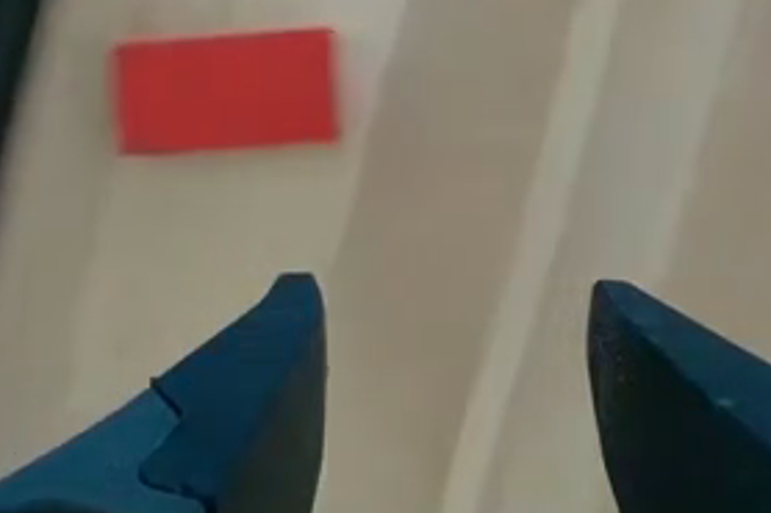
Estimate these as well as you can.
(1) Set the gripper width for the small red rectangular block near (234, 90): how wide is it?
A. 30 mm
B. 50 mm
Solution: A.
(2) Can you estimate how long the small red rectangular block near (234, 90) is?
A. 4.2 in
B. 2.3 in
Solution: B.
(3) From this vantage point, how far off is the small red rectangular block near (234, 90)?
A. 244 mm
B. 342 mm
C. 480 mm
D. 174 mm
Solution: A.
